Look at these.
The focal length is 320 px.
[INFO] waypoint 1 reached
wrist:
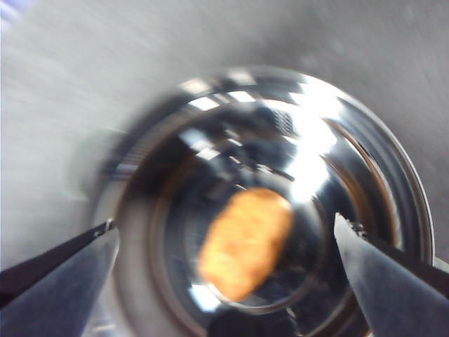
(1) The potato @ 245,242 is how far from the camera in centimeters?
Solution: The potato @ 245,242 sits about 23.7 centimeters away.
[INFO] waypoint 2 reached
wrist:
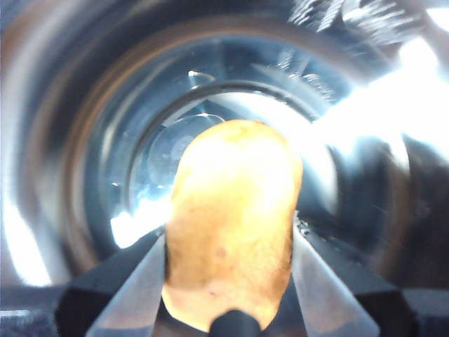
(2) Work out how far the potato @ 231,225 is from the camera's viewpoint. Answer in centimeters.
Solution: Depth: 11.2 centimeters.
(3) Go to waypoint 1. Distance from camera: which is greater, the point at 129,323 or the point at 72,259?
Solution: The point at 129,323 lies farther out.
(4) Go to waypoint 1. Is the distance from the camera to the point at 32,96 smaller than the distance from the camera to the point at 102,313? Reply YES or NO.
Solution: NO
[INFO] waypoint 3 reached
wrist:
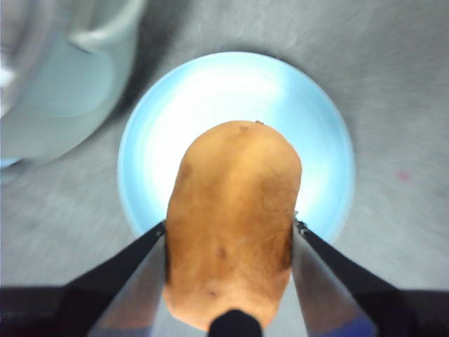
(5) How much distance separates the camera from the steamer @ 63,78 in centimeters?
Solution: The steamer @ 63,78 sits about 19.0 centimeters away.
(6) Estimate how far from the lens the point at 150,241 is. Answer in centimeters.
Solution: About 10.6 centimeters from the camera.
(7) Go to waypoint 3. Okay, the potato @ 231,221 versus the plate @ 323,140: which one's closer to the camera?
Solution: The potato, by the look of it.
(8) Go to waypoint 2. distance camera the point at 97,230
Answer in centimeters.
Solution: 18.8 centimeters.
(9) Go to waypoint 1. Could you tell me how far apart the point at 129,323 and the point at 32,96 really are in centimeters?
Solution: The distance is about 38.3 centimeters.
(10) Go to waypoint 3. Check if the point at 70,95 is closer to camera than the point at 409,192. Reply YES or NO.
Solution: YES
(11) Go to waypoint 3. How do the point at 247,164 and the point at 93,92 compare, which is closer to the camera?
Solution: The point at 247,164, by the look of it.
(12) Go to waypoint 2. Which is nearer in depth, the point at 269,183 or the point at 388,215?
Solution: The point at 269,183 is closer to the camera.
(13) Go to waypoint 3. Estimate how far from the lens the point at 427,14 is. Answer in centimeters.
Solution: It's 28.8 centimeters away.
